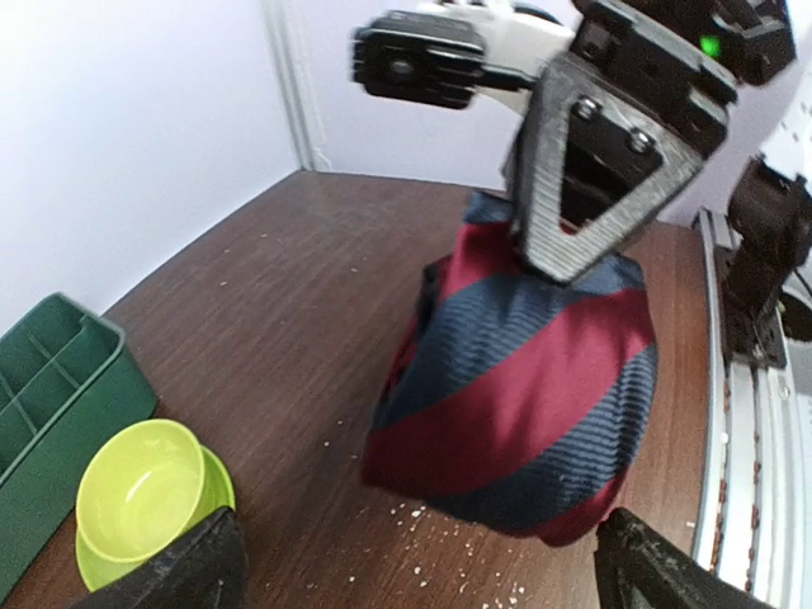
left/right distance from the fingertips to the lime plate at [97, 571]
[cm] Return JSON. Positive means right.
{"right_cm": -24.0}

3 cm forward along the gripper axis — would that still leave it short of the lime plate at [97, 571]? Return JSON.
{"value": true}

